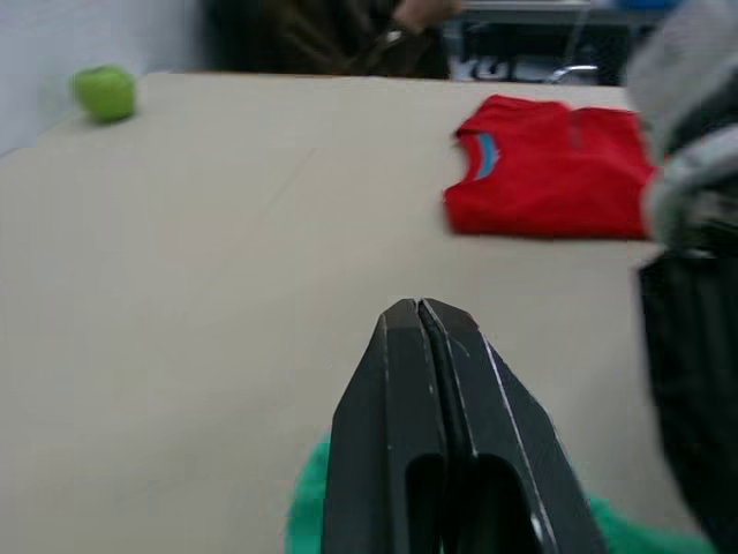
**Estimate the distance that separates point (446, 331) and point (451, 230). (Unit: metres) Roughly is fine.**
0.32 m

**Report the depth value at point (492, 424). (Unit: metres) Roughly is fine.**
0.06 m

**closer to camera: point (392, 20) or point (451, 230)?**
point (451, 230)

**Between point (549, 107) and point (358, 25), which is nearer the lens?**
point (549, 107)

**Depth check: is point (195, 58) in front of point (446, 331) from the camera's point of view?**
no

